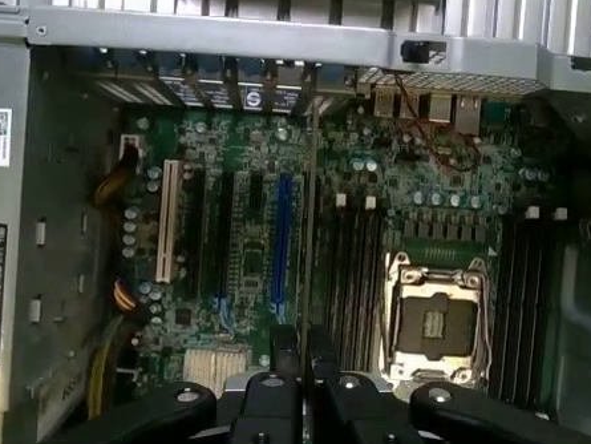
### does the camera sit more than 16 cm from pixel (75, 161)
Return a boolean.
True

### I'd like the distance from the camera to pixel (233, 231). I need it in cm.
37.7 cm.

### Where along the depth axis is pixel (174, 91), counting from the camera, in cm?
29.8 cm.

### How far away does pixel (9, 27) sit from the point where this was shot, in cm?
21.1 cm.

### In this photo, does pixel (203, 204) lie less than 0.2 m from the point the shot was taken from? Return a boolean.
False

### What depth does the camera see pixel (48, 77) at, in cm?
23.7 cm.

